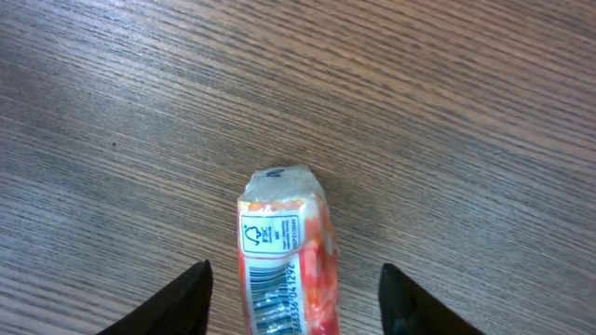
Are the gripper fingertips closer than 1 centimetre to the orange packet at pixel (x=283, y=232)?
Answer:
No.
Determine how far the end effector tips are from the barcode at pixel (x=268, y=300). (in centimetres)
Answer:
1.3 centimetres.
